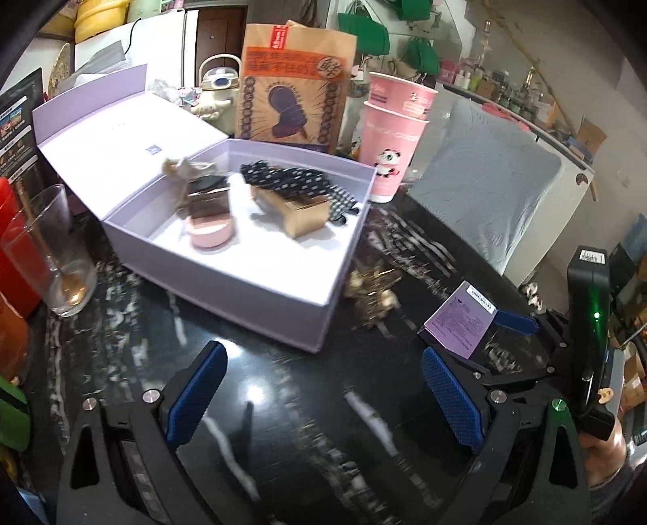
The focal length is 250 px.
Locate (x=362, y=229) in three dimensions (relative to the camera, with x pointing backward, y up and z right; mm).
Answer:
(-289, 53, 47)

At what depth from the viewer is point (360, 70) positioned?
1.436 m

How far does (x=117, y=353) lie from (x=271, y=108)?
1.126 ft

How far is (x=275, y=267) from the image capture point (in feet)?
0.744

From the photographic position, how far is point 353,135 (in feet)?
6.369

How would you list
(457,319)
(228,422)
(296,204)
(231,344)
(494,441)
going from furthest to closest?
(296,204)
(457,319)
(231,344)
(228,422)
(494,441)

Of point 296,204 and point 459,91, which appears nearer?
point 296,204

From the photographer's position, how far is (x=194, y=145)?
0.264m

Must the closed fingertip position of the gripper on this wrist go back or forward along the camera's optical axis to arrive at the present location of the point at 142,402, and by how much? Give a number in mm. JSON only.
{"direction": "back", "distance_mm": 70}

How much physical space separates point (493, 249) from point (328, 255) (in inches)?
26.63

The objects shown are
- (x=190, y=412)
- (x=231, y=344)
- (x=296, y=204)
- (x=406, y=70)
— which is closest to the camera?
(x=190, y=412)

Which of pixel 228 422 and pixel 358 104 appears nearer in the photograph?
pixel 228 422

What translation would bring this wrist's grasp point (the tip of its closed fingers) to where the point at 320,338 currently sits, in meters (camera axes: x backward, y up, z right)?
(-0.043, -0.012, -0.001)

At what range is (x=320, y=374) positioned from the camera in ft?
0.554

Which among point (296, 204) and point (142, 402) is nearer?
point (142, 402)

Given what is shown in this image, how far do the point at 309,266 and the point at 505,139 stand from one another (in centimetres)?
83.2

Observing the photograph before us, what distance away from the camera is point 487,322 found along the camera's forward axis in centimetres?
19.9

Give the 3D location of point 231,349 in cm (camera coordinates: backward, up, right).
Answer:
(-17.1, -5.7, -6.8)

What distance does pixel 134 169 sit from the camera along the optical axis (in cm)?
20.0

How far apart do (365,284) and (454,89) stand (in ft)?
5.652

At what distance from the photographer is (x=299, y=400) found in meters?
0.154

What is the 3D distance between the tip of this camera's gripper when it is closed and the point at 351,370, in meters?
0.061

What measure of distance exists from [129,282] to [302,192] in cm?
19.6

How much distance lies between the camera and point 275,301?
149 mm

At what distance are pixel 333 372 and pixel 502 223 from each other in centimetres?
76.0

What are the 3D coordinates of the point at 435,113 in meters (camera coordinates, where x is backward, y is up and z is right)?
(-1.283, 1.069, 0.753)

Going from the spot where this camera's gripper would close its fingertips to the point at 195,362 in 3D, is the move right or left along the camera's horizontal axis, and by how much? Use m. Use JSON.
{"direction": "left", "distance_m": 0.052}
